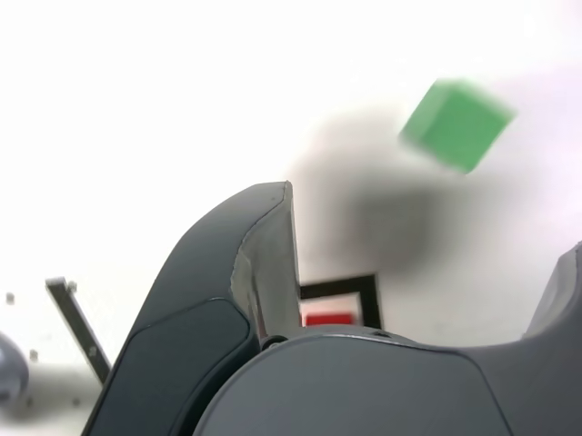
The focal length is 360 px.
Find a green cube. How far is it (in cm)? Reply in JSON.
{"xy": [457, 122], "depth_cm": 20.1}
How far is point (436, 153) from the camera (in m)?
0.210
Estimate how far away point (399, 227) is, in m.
0.275
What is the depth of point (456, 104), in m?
0.198
